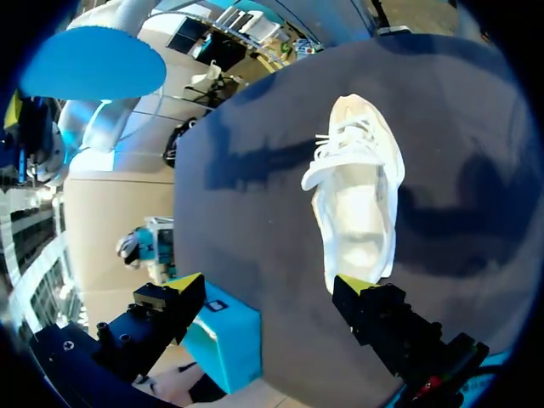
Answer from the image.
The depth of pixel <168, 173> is one hundred ninety-nine centimetres.
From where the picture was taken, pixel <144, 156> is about one hundred sixty-nine centimetres away.
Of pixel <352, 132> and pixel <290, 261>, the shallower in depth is pixel <352, 132>.
